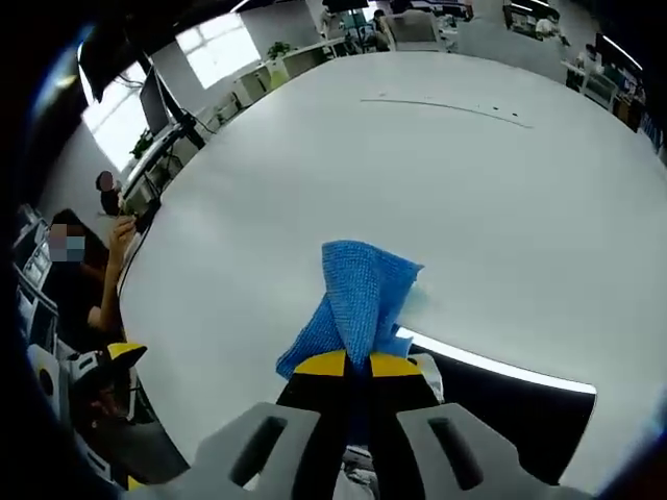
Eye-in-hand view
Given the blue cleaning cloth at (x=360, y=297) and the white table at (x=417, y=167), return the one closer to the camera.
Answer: blue cleaning cloth
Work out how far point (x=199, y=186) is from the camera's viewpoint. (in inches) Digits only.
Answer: 13.3
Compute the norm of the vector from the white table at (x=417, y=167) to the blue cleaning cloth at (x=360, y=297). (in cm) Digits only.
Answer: 16.5
